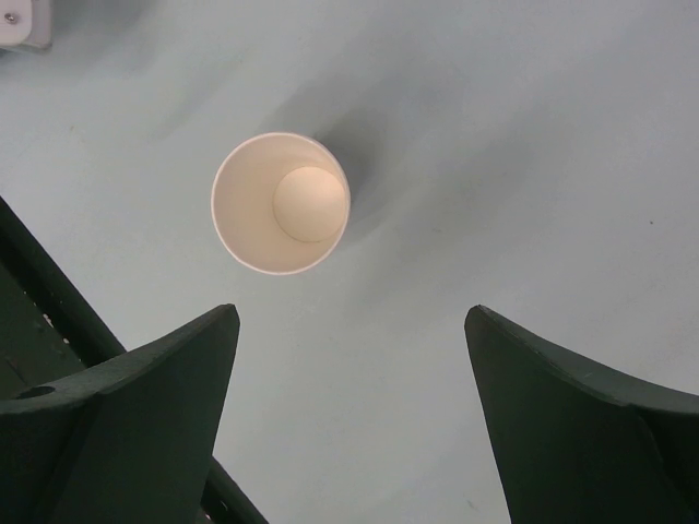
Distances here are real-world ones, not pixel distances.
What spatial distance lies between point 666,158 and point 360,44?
0.246 m

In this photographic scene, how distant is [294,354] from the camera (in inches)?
14.57

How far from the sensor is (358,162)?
13.49 inches

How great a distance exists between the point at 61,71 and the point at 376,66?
272 mm

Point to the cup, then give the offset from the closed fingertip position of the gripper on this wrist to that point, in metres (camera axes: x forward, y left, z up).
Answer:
[281, 202], offset (0.205, 0.059, 0.069)

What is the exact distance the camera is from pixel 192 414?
4.32 inches

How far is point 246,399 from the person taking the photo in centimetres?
38.1

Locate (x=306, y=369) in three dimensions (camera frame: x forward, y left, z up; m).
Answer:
(0.370, 0.042, -0.091)

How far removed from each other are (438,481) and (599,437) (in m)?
0.340

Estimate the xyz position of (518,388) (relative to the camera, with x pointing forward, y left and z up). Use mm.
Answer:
(104, -40, -30)

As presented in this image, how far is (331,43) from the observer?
0.334 m

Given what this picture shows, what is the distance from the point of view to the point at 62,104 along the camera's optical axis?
36.8cm

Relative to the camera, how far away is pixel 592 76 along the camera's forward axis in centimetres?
31.3

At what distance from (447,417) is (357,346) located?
9.7cm

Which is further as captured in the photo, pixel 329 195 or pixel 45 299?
pixel 45 299

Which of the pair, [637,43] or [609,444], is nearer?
[609,444]

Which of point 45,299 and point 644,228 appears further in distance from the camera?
point 45,299

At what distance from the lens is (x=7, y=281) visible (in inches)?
15.55
